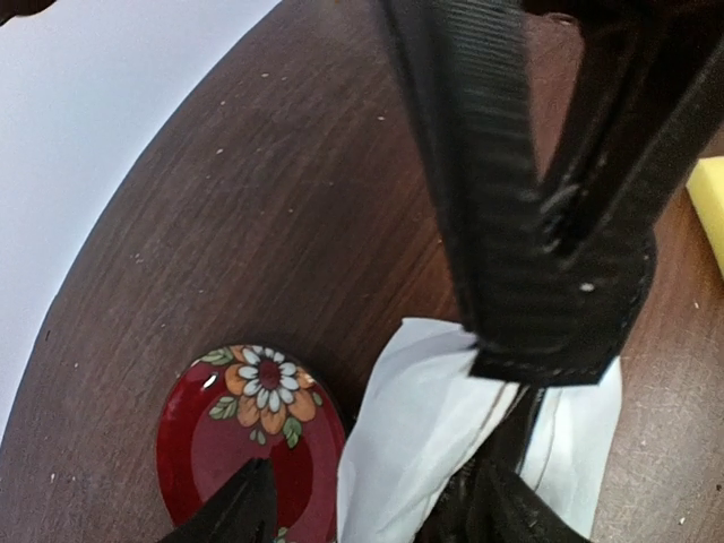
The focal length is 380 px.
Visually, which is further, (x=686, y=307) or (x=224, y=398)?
(x=224, y=398)

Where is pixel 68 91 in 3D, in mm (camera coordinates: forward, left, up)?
(322, 371, 234)

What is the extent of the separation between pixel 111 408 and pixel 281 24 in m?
0.50

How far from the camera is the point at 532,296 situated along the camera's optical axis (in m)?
0.05

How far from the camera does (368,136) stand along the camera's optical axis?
0.29 m

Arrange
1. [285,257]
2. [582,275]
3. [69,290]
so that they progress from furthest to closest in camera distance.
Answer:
[69,290]
[285,257]
[582,275]

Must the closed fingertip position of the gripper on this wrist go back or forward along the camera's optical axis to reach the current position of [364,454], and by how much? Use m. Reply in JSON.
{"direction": "back", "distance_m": 0.019}

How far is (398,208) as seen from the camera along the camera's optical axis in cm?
25.8

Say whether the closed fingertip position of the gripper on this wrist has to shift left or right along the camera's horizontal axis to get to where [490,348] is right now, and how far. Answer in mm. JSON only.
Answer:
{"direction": "right", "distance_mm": 18}

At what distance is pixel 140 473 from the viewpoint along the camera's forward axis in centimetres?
25.0

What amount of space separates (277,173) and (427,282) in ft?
0.55

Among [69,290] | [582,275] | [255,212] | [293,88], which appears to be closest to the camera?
[582,275]

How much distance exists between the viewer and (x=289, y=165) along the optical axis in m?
0.31

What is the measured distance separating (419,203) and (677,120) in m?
0.22

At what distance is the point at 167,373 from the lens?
27.4 centimetres

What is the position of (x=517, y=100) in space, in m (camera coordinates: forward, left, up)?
(0.035, -0.015, 0.019)

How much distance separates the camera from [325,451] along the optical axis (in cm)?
20.3

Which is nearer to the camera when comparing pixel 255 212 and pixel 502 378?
pixel 502 378

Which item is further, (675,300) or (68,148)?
(68,148)

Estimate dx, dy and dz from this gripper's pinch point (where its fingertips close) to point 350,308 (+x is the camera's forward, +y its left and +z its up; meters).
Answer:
(0.150, 0.015, 0.037)

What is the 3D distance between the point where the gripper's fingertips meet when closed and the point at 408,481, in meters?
0.03

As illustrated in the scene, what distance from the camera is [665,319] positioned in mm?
176

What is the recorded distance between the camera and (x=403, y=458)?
0.221 ft

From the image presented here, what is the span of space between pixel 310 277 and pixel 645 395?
22.5 cm

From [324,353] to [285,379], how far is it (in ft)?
0.10

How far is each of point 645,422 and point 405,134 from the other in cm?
25.7

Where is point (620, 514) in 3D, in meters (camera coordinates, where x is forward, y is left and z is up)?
(0.149, -0.133, -0.124)
